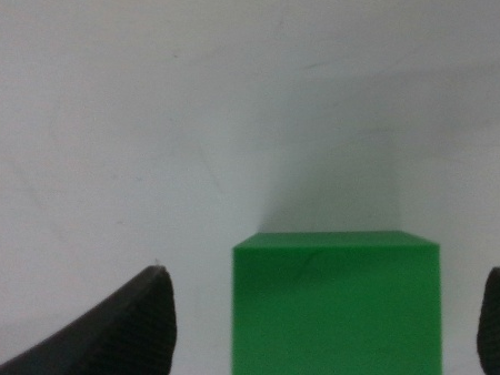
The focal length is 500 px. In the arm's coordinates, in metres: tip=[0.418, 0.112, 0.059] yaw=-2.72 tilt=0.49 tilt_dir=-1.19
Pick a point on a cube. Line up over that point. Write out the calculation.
Cube: pixel (333, 302)
Going straight down, the gripper lands at: (322, 313)
Gap right in the picture ≈ 0.002 m
Gap up in the picture ≈ 0.002 m
Picture right, in the arm's axes = (cos(yaw), sin(yaw)) = (cos(-2.72), sin(-2.72)) = (-0.912, -0.409)
Picture up, in the arm's axes = (-sin(yaw), cos(yaw)) = (0.409, -0.912)
Move = gap right · picture right + gap up · picture up = 0.002 · (-0.912, -0.409) + 0.002 · (0.409, -0.912) = (-0.001, -0.003) m
Goal = tip + move = (0.418, 0.112) + (-0.001, -0.003) = (0.417, 0.109) m
Length of the move = √((-0.001)² + (-0.003)²) = 0.003 m
Already lined up (within 0.02 m)? 0.003 < 0.02, so yes
